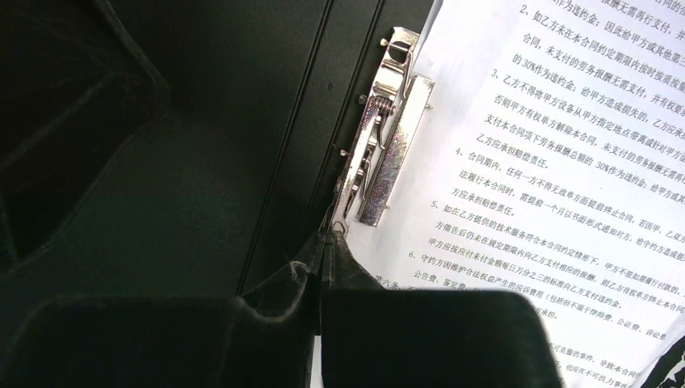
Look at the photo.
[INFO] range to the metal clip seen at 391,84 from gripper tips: 7 cm
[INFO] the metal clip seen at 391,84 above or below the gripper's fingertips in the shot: above
